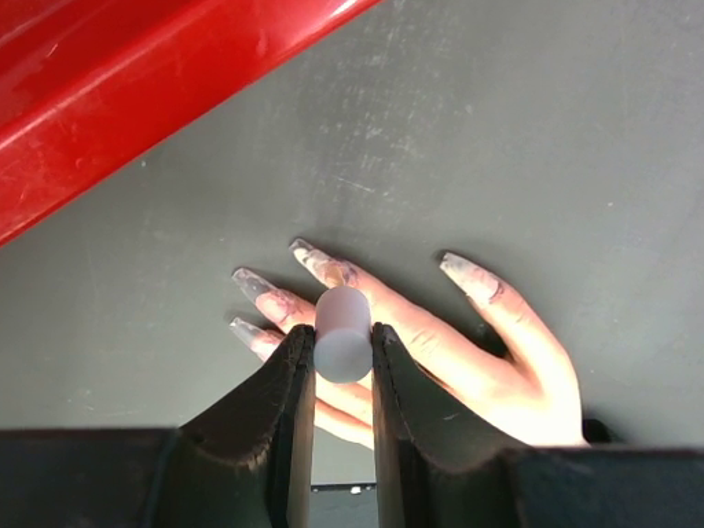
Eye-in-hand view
Along the camera's viewing axis, the spot at (231, 358) is 20.5 cm out.
The spot at (337, 307) and the spot at (347, 415) differ in depth, and the closer of them is the spot at (337, 307).
As the crow flies, the spot at (696, 439) to the small whitish cylinder @ (341, 329) is 32.2 cm.
